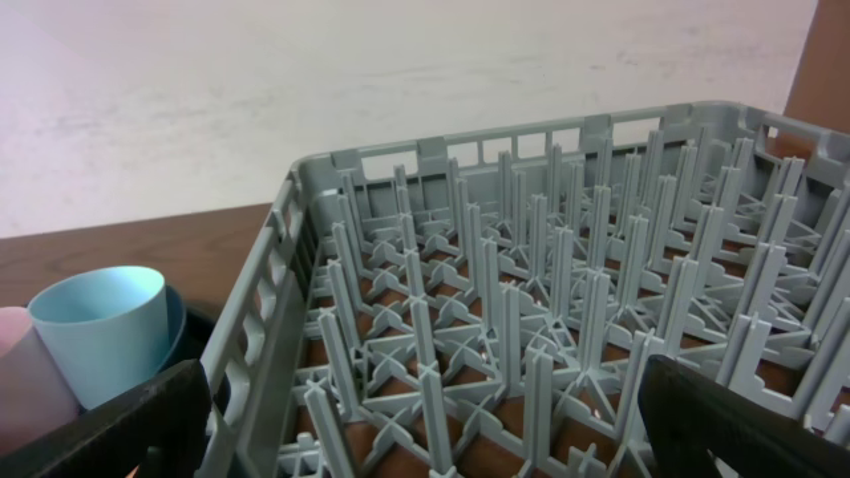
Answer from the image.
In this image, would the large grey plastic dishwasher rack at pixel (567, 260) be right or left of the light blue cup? right
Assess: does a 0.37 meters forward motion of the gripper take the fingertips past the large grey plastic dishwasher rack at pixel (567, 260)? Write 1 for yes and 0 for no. 1
